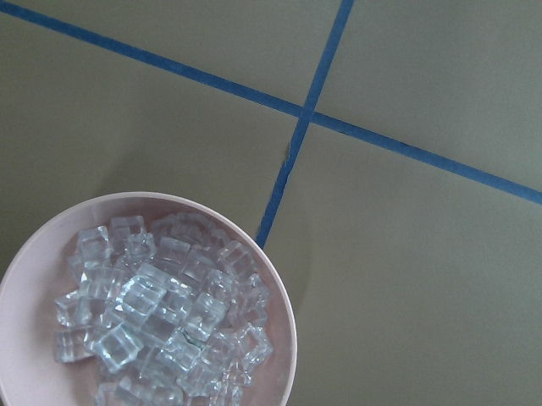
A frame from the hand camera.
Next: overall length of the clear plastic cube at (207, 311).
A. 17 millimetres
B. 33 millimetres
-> B.
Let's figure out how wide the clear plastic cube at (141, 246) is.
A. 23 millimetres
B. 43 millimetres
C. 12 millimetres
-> A.
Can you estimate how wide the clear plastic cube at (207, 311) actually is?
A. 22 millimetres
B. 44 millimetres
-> A.
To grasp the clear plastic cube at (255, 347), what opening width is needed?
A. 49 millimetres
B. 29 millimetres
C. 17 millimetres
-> B.
